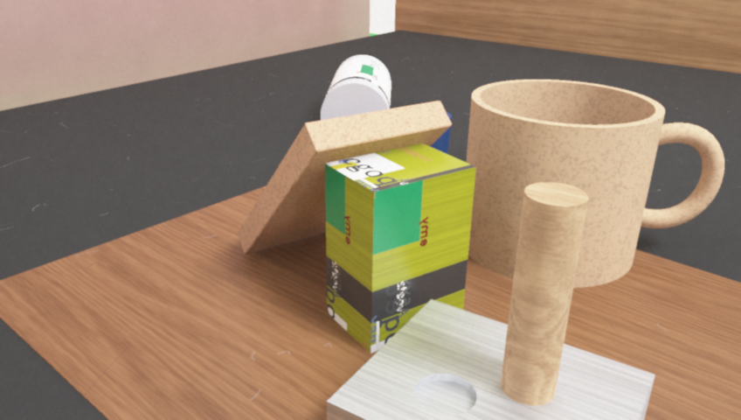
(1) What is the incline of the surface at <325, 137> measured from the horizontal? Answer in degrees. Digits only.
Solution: 45
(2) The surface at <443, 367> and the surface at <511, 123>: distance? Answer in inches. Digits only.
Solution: 4.8
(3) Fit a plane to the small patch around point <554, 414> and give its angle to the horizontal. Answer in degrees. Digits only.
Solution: 0
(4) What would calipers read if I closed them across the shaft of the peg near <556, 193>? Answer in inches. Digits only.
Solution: 0.7
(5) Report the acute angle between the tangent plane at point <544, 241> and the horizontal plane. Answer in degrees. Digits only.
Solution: 90
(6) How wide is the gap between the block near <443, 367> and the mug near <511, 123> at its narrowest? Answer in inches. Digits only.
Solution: 2.7
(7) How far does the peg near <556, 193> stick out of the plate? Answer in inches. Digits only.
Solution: 2.7
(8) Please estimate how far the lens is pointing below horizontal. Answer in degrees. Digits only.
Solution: 24
